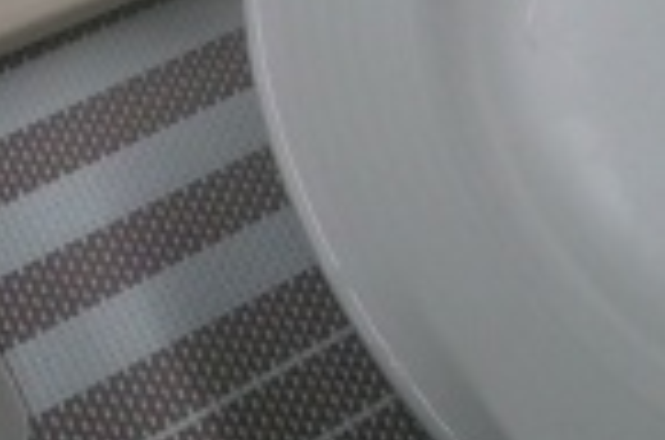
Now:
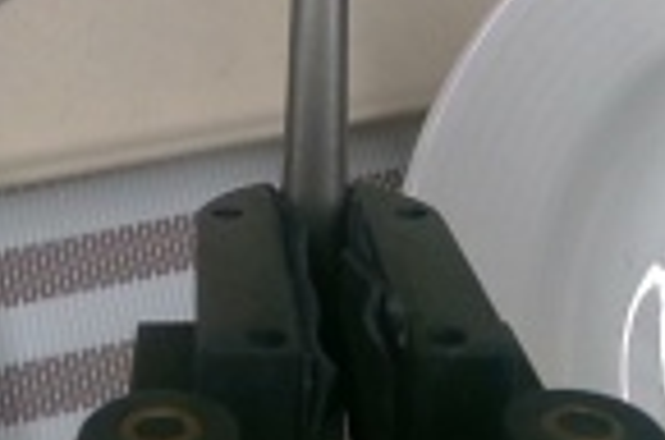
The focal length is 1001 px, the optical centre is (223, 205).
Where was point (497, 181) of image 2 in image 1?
out of view
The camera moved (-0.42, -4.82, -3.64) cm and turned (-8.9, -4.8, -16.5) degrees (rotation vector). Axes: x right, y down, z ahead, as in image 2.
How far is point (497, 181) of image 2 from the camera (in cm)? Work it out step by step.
In image 1: out of view, so can't triangulate
Depth ≈ 17.9 cm
